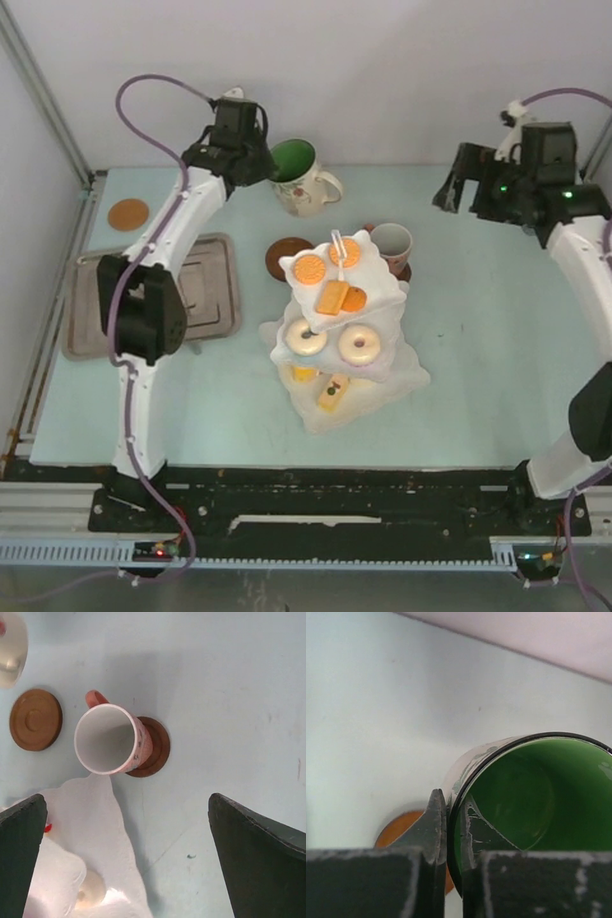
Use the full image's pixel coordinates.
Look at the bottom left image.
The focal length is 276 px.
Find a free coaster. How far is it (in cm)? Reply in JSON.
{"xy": [37, 719], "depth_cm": 48.4}
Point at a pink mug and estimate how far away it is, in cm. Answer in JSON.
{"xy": [107, 738], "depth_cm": 37.2}
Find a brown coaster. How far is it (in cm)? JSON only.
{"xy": [157, 748], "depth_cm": 39.6}
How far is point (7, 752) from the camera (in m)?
0.514
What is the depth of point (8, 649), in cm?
31.8
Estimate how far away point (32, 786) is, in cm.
49.0
